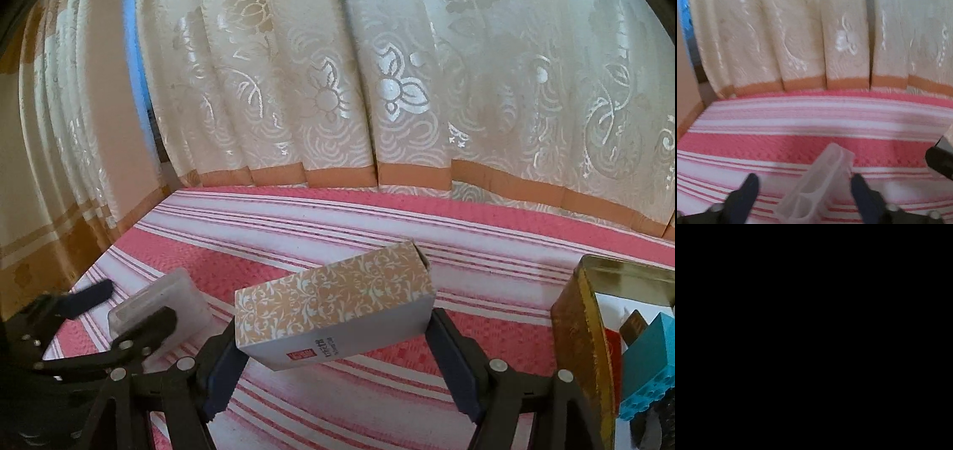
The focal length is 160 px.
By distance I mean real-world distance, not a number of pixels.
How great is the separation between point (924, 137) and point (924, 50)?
0.698 ft

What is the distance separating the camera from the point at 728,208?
6.0 cm

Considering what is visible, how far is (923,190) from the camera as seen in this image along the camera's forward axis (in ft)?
0.43

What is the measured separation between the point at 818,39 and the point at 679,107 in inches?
12.57

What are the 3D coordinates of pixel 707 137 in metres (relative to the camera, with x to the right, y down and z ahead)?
(-0.195, 0.039, 0.234)

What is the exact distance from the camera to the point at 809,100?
12.27 inches

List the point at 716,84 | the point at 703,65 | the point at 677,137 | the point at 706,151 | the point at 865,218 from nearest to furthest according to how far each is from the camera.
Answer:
the point at 865,218 → the point at 706,151 → the point at 677,137 → the point at 703,65 → the point at 716,84

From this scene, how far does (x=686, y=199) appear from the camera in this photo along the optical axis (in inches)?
4.98

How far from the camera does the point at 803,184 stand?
0.10m

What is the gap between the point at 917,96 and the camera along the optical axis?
0.32 meters

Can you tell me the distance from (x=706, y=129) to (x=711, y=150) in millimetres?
72

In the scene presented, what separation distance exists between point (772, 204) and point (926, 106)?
343 millimetres

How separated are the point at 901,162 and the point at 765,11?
1.095 ft

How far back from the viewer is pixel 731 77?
1.096 feet

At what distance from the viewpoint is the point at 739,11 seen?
239 millimetres

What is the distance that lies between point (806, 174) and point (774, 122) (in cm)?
16.2

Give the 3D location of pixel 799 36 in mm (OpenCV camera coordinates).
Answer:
(-28, -150, 284)

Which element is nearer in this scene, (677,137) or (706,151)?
(706,151)

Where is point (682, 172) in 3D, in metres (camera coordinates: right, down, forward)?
(-0.202, 0.085, 0.163)

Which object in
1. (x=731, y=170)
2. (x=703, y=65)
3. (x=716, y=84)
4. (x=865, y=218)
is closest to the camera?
(x=865, y=218)

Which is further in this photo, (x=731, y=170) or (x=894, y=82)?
(x=894, y=82)

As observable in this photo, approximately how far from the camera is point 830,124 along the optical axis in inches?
9.52

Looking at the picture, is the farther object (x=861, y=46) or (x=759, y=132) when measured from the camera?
(x=861, y=46)
